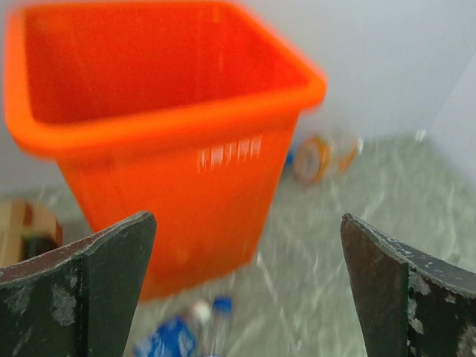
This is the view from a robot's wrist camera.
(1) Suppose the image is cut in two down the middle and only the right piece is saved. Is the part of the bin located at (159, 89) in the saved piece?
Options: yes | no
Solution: no
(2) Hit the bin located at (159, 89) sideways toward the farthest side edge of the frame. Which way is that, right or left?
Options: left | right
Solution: right
